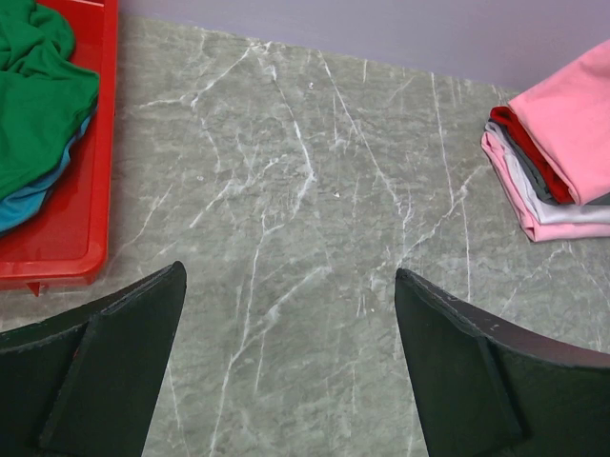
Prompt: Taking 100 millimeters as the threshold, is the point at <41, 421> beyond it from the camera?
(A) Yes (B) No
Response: (B) No

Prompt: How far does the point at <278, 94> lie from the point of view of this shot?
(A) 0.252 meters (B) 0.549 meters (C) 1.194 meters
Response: (B) 0.549 meters

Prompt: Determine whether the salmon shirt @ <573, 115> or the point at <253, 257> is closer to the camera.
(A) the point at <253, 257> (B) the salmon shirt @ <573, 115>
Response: (A) the point at <253, 257>

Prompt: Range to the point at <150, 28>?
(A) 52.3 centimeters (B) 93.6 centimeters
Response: (A) 52.3 centimeters

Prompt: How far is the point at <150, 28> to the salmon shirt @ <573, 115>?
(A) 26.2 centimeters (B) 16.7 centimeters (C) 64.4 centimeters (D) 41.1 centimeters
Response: (C) 64.4 centimeters

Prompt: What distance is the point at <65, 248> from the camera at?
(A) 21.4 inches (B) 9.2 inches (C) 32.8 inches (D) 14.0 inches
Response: (D) 14.0 inches

